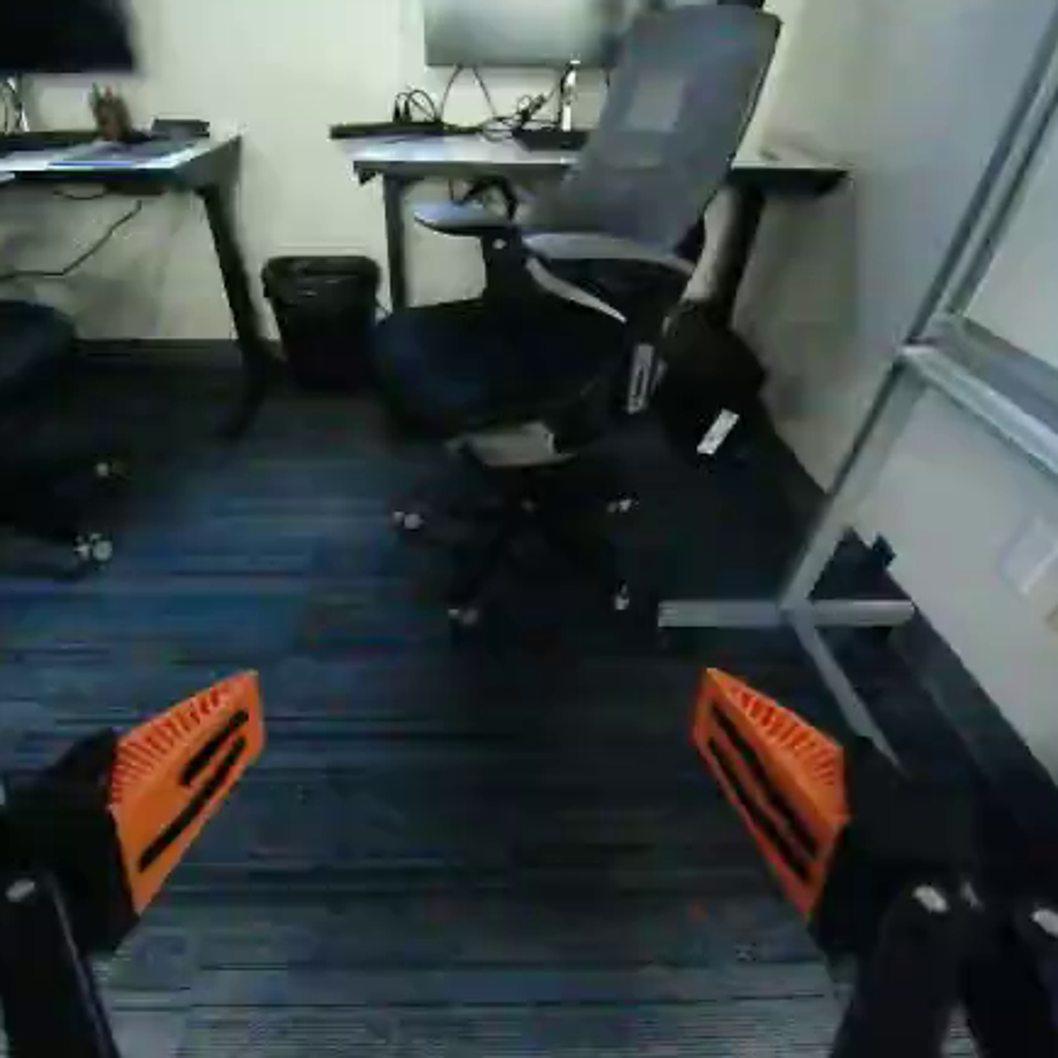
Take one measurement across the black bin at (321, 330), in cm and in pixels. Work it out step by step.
True size ≈ 43.1 cm
Edges: (321, 257), (321, 388)
Size in the image = 388 − 257 = 131 px
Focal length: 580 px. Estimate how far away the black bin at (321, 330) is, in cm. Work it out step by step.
Depth = focal length × true size / size in the image = 580 × 43.1 / 131 = 190.8 cm
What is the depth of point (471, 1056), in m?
0.765
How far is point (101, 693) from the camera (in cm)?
116.9
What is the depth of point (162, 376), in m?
2.178
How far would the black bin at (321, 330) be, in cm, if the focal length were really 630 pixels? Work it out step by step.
Depth = focal length × true size / size in the image = 630 × 43.1 / 131 = 207.3 cm
